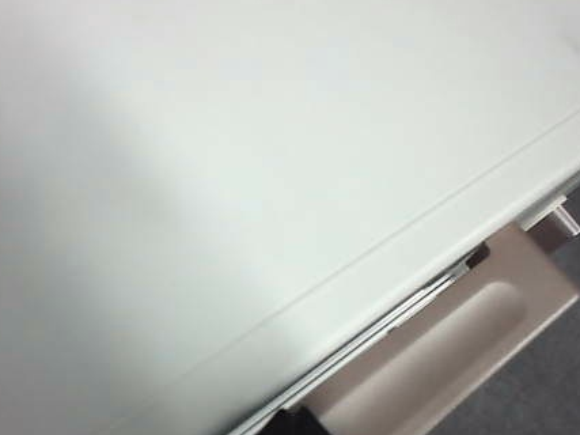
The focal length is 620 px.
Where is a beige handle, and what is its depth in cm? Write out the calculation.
Position in the image: (447, 358)
Endpoints: (415, 317), (477, 387)
Size in the image = √((477 - 415)² + (387 - 317)²) = 94 px
Physical size ≈ 2.1 cm
Depth = focal length × physical size / size in the image = 620 × 2.1 / 94 = 13.9 cm
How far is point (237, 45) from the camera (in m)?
0.128
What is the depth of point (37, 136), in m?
0.115
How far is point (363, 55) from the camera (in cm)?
13.2
